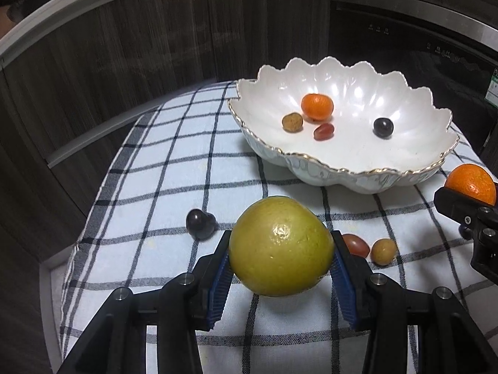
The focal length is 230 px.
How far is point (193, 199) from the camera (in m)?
0.232
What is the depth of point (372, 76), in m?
0.342
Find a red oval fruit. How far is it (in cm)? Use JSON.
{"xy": [324, 131], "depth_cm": 28.5}
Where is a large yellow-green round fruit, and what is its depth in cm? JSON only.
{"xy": [281, 249], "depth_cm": 8.4}
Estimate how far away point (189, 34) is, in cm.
47.9
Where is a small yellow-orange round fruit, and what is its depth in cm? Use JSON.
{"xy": [467, 178], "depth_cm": 11.7}
